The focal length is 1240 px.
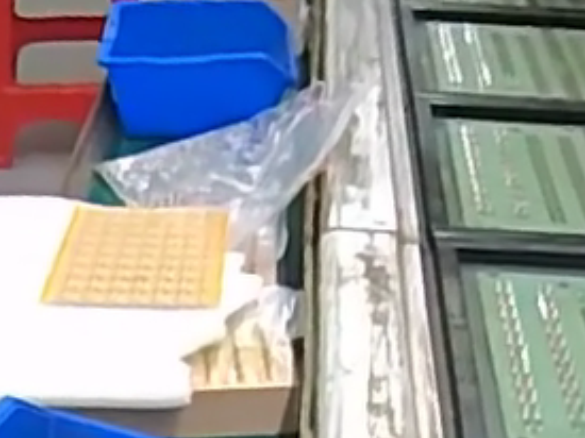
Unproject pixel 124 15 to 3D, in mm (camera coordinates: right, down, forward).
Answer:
(-124, -150, 919)

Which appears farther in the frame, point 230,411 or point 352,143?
point 352,143

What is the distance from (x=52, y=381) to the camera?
1.765ft

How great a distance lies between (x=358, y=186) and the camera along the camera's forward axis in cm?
66.2

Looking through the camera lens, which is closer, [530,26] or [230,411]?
[230,411]

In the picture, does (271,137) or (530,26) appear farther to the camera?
(530,26)

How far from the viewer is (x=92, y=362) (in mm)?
552

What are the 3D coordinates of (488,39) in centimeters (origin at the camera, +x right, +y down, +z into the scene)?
(14.2, -13.1, 90.1)

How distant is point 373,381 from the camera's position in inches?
20.04

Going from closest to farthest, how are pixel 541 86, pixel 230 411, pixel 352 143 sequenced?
pixel 230 411 → pixel 352 143 → pixel 541 86

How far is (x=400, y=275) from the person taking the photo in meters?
0.59

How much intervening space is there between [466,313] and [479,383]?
0.06m

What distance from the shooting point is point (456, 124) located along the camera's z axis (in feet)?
2.50

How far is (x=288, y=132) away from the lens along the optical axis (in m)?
0.68

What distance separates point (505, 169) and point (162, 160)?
0.736 ft

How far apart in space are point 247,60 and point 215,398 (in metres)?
0.32

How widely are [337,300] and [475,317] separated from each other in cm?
6.5

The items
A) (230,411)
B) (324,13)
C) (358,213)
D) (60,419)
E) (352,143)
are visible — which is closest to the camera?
(60,419)

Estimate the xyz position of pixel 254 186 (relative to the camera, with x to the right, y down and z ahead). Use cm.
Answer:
(-2.1, -1.8, 67.9)

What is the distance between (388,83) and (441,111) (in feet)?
0.14

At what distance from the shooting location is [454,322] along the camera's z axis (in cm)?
56.3

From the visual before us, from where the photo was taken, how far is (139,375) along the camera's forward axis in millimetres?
546

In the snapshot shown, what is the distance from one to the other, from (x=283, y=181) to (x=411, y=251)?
0.09 m
